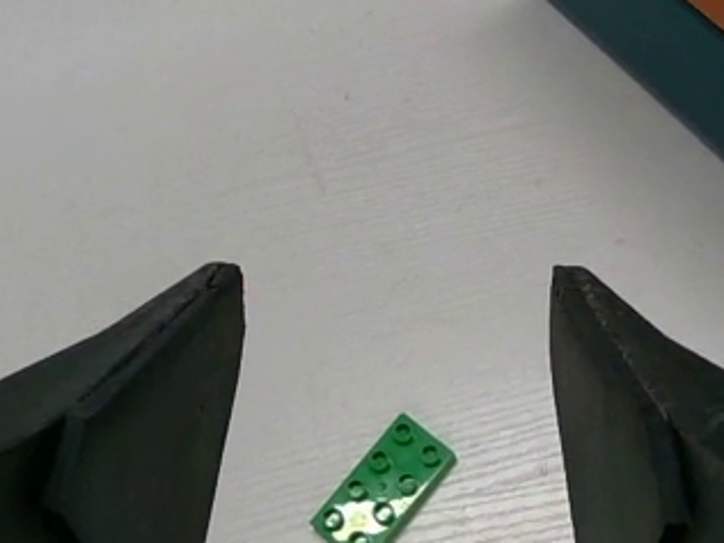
When you look at this photo, can you tell me which of the two, the spot at pixel (x=649, y=227) or the table at (x=170, y=83), is positioned farther away from the camera that took it? Answer null if you can't see it.
table at (x=170, y=83)

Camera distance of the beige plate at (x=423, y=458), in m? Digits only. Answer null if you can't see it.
null

